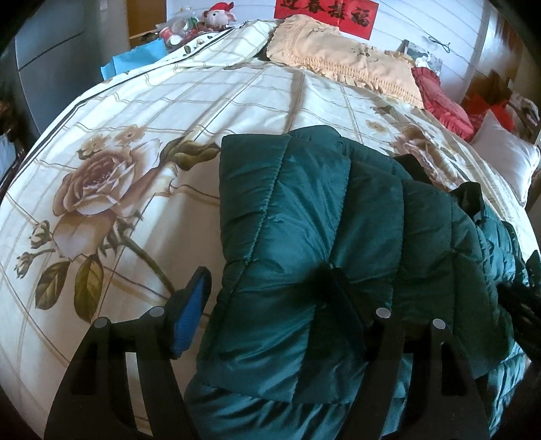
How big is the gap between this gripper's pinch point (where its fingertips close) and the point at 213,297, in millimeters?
40

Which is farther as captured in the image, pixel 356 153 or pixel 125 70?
pixel 125 70

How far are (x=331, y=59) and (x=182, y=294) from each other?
83.9cm

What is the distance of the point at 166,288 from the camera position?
13.0 cm

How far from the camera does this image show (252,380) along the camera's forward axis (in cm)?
7.4

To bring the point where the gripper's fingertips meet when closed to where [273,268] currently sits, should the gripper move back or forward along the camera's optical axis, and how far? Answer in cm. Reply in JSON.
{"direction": "back", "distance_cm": 3.6}

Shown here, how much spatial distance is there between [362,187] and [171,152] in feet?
0.654

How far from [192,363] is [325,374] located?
0.082 metres

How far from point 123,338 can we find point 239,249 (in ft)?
0.223

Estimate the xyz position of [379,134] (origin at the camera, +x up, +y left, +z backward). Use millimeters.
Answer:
(142, -181, -283)

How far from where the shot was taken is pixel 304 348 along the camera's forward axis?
0.281 ft

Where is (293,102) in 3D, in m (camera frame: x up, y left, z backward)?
(0.196, -0.043, -0.302)

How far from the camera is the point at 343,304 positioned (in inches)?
3.22

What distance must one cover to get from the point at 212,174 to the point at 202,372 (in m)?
0.166

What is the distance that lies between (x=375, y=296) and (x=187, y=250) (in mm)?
132

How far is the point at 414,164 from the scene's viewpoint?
189 millimetres

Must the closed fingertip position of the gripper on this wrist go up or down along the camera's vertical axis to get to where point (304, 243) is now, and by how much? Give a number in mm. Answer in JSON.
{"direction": "up", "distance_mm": 23}

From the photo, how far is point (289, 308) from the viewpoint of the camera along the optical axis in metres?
0.091

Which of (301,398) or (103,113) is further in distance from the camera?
(103,113)

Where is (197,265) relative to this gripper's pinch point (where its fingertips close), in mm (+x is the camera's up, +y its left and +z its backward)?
(3, 51, -13)

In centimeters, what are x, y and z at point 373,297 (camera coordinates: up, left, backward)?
(-4.2, -6.0, -10.1)

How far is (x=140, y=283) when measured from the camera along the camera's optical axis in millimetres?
127

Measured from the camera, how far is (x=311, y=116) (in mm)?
266

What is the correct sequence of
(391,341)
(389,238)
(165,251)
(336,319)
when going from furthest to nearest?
1. (165,251)
2. (389,238)
3. (336,319)
4. (391,341)

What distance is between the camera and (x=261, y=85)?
347 millimetres

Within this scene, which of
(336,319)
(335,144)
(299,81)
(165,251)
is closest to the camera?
(336,319)
